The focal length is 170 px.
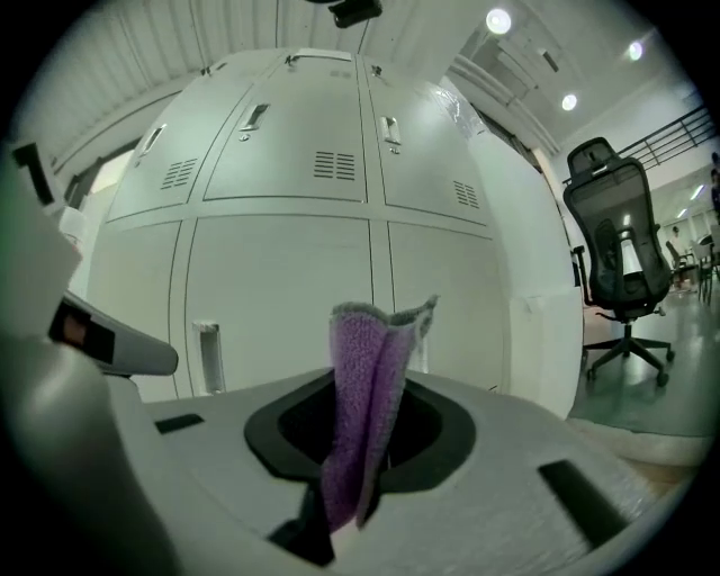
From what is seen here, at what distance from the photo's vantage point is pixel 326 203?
24.2 cm

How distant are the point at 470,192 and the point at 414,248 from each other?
0.25m

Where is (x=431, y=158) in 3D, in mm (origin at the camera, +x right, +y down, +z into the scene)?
(161, -294, 324)

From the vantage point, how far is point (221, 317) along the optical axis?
0.601 feet

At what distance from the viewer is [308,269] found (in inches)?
8.73

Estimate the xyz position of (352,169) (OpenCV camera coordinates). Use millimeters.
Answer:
(-16, -202, 263)

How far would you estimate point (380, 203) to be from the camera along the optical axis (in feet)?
0.87

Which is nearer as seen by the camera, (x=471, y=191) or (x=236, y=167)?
(x=236, y=167)

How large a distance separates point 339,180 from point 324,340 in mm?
248

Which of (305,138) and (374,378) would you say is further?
(305,138)

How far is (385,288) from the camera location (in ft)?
0.81

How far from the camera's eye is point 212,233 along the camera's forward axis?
0.19 meters

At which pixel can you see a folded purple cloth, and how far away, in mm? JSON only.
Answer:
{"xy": [366, 394], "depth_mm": 71}

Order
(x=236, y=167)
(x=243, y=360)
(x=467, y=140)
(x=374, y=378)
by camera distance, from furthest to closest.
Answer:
1. (x=467, y=140)
2. (x=236, y=167)
3. (x=243, y=360)
4. (x=374, y=378)

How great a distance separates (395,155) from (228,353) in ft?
1.46

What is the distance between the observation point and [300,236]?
0.23 meters

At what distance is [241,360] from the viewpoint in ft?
0.60

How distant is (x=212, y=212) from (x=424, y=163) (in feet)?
1.35
